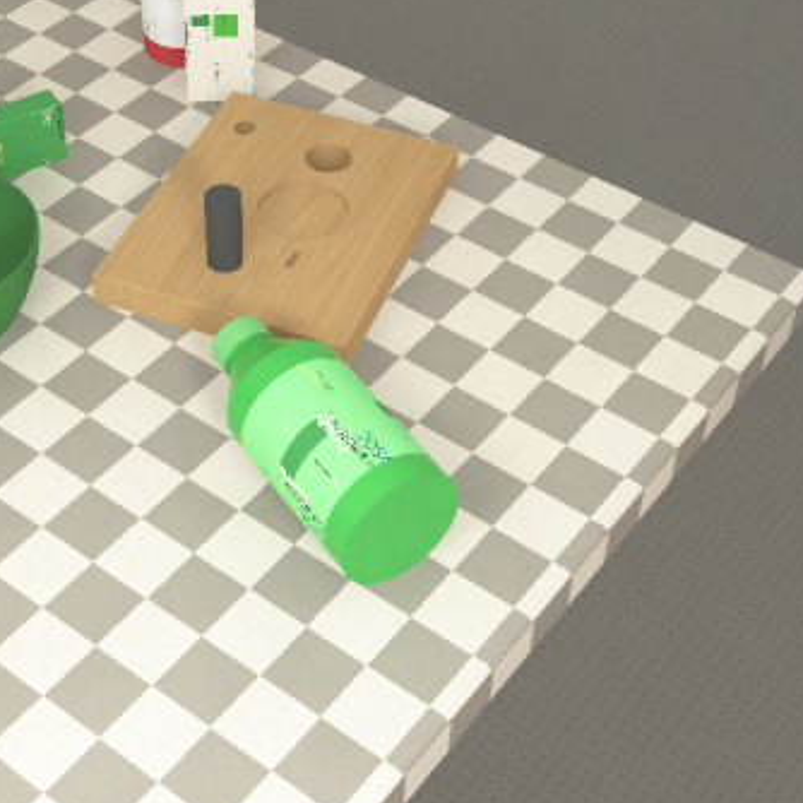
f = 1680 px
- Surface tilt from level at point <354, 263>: 0 degrees
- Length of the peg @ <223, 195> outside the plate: 0.04 m
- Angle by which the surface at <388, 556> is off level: 90 degrees
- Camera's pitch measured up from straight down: 44 degrees
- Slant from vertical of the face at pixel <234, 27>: 0 degrees
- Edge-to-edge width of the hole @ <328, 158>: 0.03 m
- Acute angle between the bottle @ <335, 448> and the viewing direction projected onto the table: 38 degrees
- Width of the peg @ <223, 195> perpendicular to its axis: 0.02 m
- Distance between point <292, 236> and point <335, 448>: 0.20 m
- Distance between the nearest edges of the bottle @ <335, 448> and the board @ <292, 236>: 0.02 m
